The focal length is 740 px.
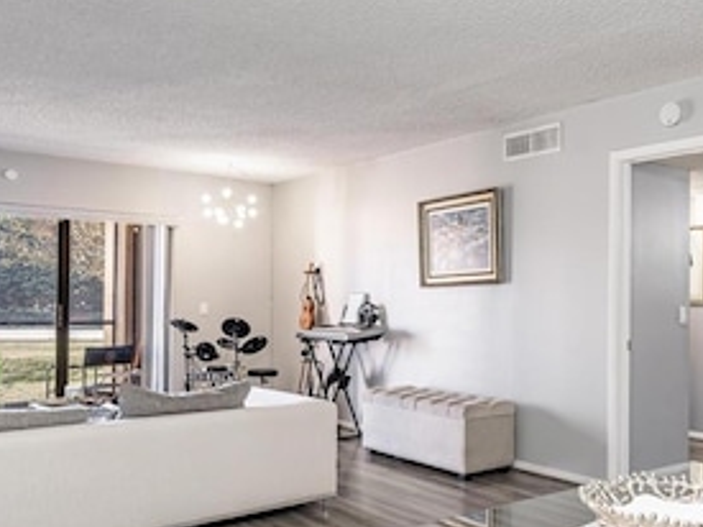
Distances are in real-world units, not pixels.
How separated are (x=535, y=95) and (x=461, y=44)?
103 centimetres

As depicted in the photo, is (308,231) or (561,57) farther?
(308,231)

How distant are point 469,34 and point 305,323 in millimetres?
4304

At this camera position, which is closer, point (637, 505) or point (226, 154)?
point (637, 505)

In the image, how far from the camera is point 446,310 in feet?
19.4

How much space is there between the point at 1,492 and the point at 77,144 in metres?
3.82

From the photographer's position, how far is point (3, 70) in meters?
4.61

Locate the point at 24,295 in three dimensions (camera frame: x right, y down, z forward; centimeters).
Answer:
(-302, 33, 768)

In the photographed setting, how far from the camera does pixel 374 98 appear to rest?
477cm

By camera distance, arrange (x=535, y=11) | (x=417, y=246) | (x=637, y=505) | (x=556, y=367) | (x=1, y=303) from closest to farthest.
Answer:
(x=637, y=505), (x=535, y=11), (x=556, y=367), (x=417, y=246), (x=1, y=303)

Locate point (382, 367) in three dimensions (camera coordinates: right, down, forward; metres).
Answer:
(0.32, 0.95, 6.70)

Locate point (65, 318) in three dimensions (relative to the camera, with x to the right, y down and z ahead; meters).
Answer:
(-2.72, 0.57, 7.85)

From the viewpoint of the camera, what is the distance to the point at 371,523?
399 cm

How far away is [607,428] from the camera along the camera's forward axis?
4.45 m

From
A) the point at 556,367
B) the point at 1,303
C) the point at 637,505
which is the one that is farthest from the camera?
the point at 1,303

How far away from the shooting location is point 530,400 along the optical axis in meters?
5.06

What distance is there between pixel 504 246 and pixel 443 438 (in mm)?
1454

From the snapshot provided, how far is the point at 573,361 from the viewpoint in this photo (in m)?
4.74

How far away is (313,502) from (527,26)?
2.90 m

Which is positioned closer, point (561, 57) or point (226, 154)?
point (561, 57)

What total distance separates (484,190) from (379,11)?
237 cm

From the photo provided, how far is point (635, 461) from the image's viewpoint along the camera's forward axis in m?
4.50

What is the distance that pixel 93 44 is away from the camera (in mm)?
4058
